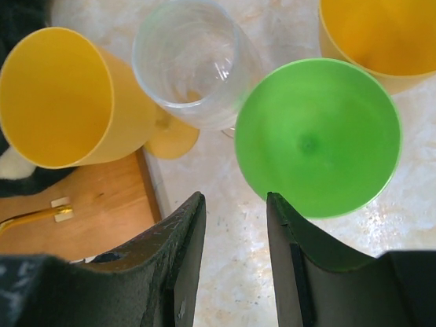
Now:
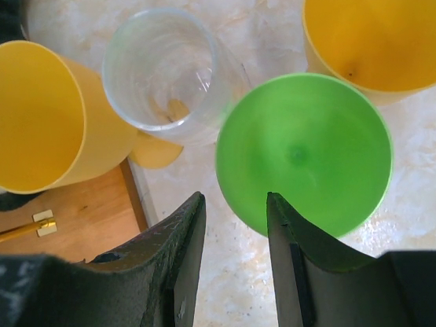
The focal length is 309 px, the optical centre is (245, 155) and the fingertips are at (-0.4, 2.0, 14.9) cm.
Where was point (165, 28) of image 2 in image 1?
[192, 15]
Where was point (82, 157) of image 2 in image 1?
[107, 139]
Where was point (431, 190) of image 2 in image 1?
out of view
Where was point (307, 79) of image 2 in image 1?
[322, 65]
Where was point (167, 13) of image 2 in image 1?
[194, 2]
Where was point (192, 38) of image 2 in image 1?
[215, 26]
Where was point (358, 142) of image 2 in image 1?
[368, 127]
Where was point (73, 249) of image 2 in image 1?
[88, 235]
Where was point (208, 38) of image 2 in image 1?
[232, 26]
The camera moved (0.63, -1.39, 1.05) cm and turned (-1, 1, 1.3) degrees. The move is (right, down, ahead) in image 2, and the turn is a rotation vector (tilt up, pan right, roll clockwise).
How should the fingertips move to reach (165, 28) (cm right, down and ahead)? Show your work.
In image 1: (192, 15)
Lens distortion: small
Without the rotation = (192, 15) rotated by (1, -1, -1.3) degrees = (183, 9)
Parallax in y = 9 − 28 = -19 px
Pixels from centre = 9 − 155 = -146 px
Depth = (focal length × move down − pixels from centre × move ahead) ÷ parallax = (309 × (-1.39) − (-146) × 1.05) ÷ (-19) = (-429.51 − (-153.3)) ÷ (-19) = -276.21 ÷ (-19) = 14.5 cm
Right of the camera = (x − centre x) × depth ÷ focal length = (165 − 245) × 14.5 ÷ 309 = -3.8 cm
Down from the camera = (y − centre y) × depth ÷ focal length = (28 − 155) × 14.5 ÷ 309 = -6.0 cm
From the fingertips = (right, down, depth) − fingertips = (-3.8, -6.0, 14.5) − (-0.4, 2.0, 14.9) = (-3.4, -8.0, -0.4) cm
If I closed now, would that point be between the fingertips? no
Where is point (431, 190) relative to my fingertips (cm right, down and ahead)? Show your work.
In image 1: out of view, so can't triangulate
Estimated depth ≈ 29.0 cm
Right of the camera ≈ 17.7 cm
Down from the camera ≈ 3.3 cm
From the fingertips = (right, down, depth) − fingertips = (17.7, 3.3, 29.0) − (-0.4, 2.0, 14.9) = (18.1, 1.3, 14.1) cm
If I closed now, would that point be between the fingertips? no
